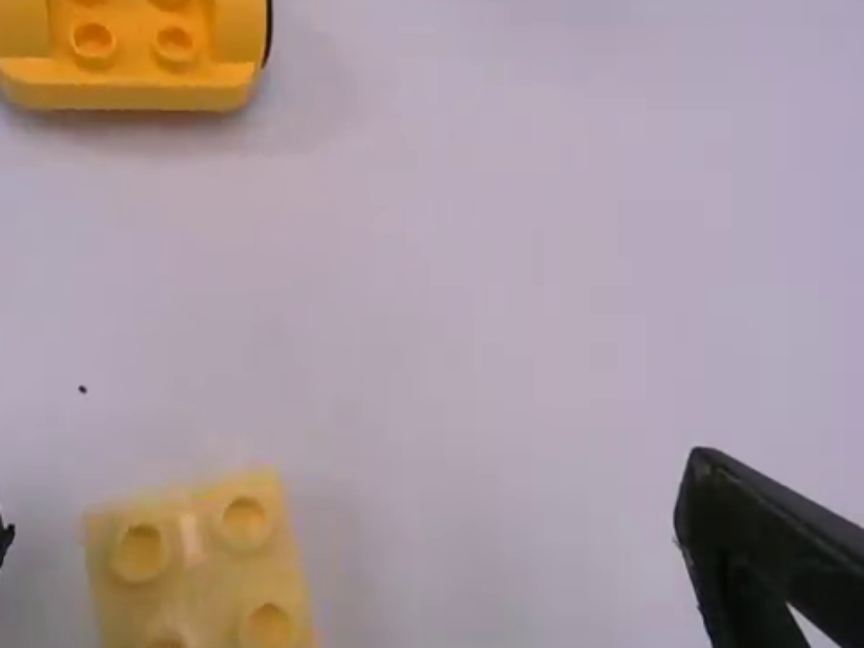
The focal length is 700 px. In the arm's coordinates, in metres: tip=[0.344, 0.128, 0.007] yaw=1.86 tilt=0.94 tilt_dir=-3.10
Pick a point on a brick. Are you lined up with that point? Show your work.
Brick: pixel (204, 570)
Where the gripper would land if lowered vertically: (288, 508)
Gap right in the image ≈ -0.013 m
Gap up in the image ≈ -0.010 m
Image right, in the arm's axes = (cos(yaw), sin(yaw)) = (cos(1.86), sin(1.86)) = (-0.285, 0.958)
Image up, in the arm's axes = (-sin(yaw), cos(yaw)) = (-0.958, -0.285)
Move = gap right · image right + gap up · image up = -0.013 · (-0.285, 0.958) + (-0.010) · (-0.958, -0.285) = (0.013, -0.010) m
New position = tip + move = (0.344, 0.128) + (0.013, -0.010) = (0.357, 0.118) m
Distance to move = √(0.013² + (-0.010)²) = 0.016 m
Lined up (within 0.02 m)? 0.016 < 0.02, so yes
